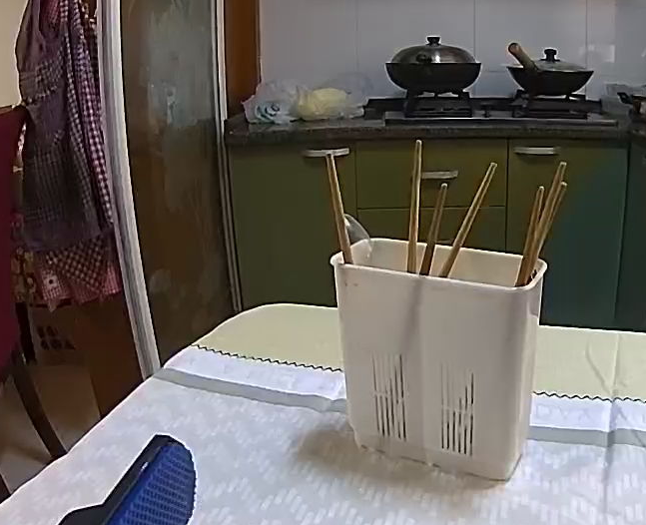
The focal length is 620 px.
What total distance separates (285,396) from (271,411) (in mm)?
29

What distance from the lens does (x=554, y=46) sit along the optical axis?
2.174 meters

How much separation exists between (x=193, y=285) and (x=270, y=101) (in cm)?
73.6

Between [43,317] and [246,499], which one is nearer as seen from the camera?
[246,499]

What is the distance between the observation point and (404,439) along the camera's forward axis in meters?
0.455

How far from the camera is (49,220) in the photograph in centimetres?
137.7

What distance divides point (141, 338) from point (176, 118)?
0.596 m

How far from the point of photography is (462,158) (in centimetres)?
183.6

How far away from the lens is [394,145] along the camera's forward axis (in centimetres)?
184.7

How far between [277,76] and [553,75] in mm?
1049

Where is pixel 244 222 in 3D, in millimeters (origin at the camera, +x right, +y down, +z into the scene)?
(-257, -130, 1987)

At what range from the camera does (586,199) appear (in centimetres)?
182.8

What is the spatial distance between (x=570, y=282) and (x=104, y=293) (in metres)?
1.447

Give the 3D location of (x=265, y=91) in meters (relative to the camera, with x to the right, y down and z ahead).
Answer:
(-0.213, -0.589, 2.081)

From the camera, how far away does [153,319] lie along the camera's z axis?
1402mm

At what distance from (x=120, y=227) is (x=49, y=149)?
12.23 inches

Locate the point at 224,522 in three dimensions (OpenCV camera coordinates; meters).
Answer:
(-0.076, 0.183, 0.409)

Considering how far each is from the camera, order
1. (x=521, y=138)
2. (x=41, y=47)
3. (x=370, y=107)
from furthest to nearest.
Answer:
1. (x=370, y=107)
2. (x=521, y=138)
3. (x=41, y=47)

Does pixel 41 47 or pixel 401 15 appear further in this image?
pixel 401 15

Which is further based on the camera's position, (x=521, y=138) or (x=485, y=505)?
(x=521, y=138)

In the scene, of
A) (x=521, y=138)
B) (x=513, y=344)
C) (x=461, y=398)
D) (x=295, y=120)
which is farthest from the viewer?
(x=295, y=120)

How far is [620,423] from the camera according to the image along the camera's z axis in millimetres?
466

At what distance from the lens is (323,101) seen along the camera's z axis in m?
2.010
